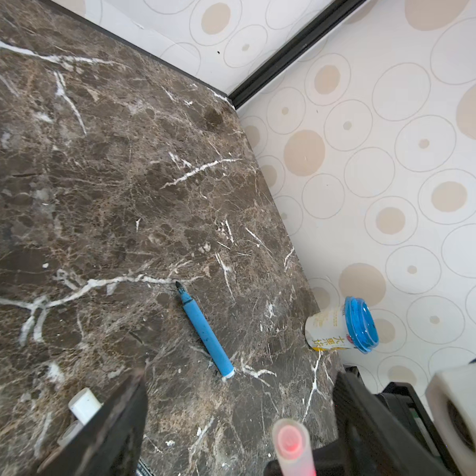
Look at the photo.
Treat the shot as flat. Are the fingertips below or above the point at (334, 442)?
above
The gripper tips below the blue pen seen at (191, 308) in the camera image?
yes
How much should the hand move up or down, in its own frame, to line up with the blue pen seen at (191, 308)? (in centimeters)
down by 11.5
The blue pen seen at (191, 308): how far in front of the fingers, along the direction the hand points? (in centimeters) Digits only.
17.4
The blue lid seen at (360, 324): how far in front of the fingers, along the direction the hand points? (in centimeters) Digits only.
28.8
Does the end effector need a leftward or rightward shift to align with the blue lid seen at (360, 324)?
right
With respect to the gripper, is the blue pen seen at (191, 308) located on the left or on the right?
left
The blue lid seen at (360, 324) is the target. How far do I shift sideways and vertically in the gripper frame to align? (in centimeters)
right by 21.1 and down by 24.7
